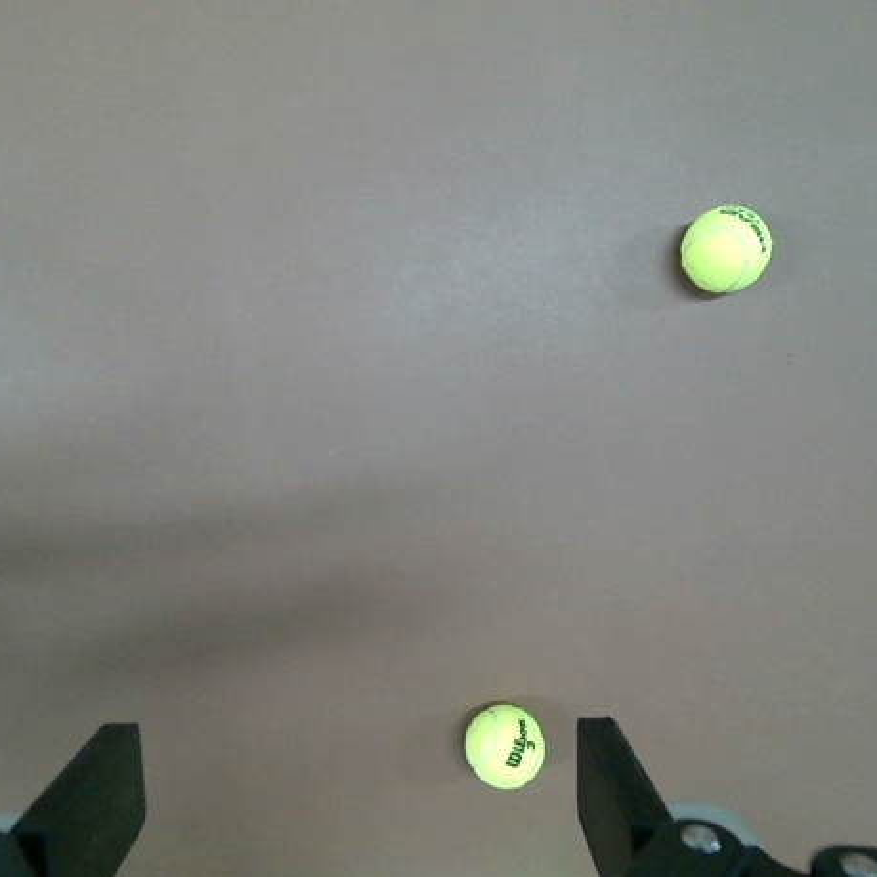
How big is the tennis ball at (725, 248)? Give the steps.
True size ≈ 6.6 cm
Edges: (707, 212), (745, 287)
Size in the image = √((745 - 707)² + (287 - 212)²) = 84 px
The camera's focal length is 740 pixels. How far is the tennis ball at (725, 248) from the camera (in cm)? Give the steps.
Depth = focal length · true size / size in the image = 740 · 6.6 / 84 = 58.1 cm
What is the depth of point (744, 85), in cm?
59.8
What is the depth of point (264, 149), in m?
0.606
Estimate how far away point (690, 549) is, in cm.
65.4
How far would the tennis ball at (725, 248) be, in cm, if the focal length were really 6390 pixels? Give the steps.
Depth = focal length · true size / size in the image = 6390 · 6.6 / 84 = 502.1 cm
